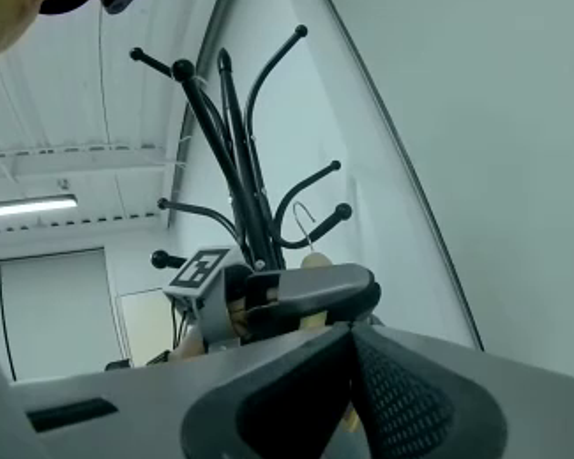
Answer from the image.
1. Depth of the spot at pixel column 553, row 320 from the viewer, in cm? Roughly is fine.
About 36 centimetres.
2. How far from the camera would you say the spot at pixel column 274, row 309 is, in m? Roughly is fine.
About 0.21 metres.
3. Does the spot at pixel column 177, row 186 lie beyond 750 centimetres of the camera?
No.
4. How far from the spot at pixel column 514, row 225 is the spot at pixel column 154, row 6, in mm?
About 1872 millimetres.
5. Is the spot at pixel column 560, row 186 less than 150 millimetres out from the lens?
No.
